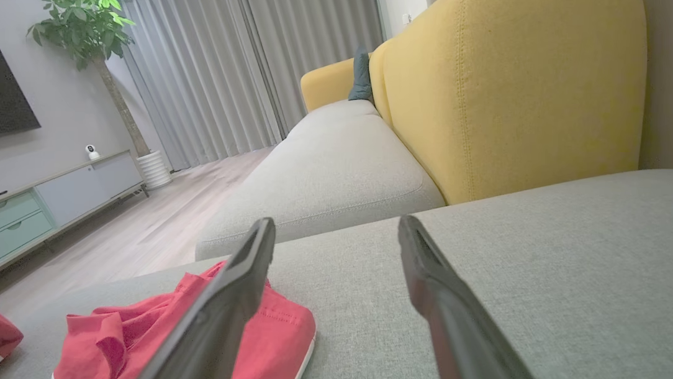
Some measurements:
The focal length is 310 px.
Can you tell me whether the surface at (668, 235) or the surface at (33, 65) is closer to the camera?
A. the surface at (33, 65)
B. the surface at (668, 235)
B
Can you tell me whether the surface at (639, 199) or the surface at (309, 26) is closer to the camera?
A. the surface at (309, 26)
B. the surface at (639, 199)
B
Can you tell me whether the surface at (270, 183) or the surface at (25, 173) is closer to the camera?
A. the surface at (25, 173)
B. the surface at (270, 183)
B
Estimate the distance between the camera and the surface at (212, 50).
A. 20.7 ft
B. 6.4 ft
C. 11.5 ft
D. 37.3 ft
C
